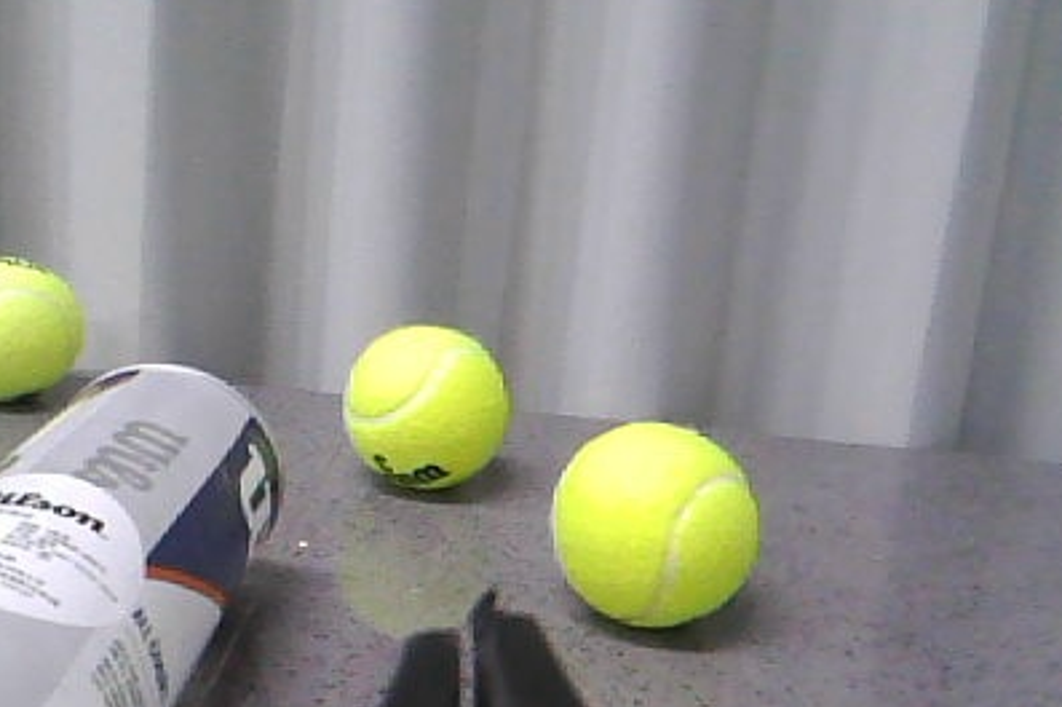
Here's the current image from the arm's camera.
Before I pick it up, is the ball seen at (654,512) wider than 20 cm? No.
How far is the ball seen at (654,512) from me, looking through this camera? Roughly 40.5 cm.
